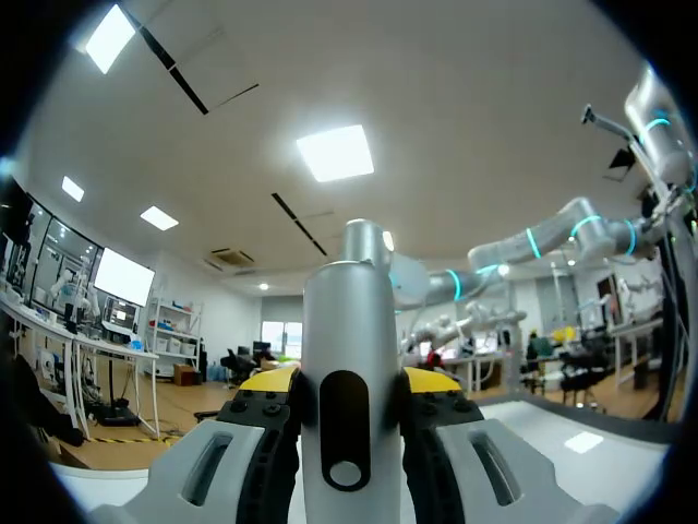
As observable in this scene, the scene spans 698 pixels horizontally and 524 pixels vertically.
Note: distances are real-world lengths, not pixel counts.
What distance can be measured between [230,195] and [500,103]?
9.912 ft

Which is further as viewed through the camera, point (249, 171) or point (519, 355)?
point (249, 171)

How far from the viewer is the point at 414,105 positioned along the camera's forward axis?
1.47 m

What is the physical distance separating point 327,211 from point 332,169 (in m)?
0.82

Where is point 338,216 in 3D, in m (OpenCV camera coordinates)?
(-0.209, -0.700, 2.974)

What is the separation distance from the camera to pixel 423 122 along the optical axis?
63.90 inches

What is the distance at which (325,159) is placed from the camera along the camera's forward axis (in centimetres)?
195.7

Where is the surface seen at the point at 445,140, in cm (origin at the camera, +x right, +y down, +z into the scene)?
(83.9, -119.9, 177.4)

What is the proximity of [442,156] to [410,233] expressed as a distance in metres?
1.47

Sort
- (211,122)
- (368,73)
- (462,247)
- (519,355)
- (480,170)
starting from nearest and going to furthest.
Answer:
(368,73) → (211,122) → (519,355) → (480,170) → (462,247)

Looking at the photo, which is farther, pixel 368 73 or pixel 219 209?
pixel 219 209

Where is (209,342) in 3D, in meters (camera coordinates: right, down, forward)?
(-3.252, 1.622, 4.288)

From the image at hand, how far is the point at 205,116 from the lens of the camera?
53.66 inches

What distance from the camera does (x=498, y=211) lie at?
8.684ft

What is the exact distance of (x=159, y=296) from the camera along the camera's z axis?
131.42 inches

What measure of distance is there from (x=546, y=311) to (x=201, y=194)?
6698 mm

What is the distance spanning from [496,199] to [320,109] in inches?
90.96

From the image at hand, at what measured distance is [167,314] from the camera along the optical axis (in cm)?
343.6

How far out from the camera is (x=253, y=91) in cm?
126.1

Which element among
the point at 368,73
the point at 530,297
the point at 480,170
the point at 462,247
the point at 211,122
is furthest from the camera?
the point at 530,297

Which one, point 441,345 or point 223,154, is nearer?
point 441,345

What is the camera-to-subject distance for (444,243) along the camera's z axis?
3.55 metres

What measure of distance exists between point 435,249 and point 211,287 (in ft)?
15.95
